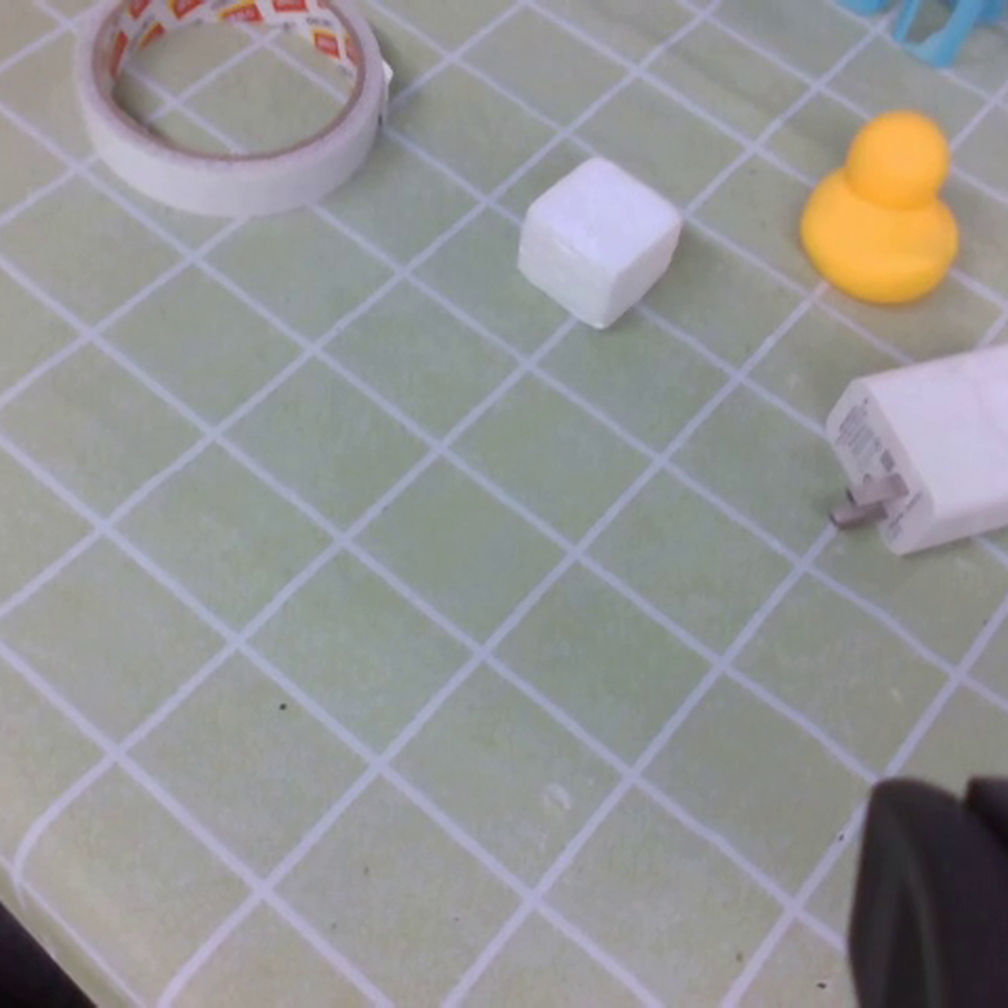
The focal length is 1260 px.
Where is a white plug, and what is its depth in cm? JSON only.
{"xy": [958, 446], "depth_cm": 34.3}
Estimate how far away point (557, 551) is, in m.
0.352
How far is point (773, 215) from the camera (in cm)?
42.1
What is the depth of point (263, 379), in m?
0.373
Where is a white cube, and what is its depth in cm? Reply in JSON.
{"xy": [599, 236], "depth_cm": 37.3}
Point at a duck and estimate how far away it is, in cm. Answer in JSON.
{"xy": [878, 225], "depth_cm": 38.9}
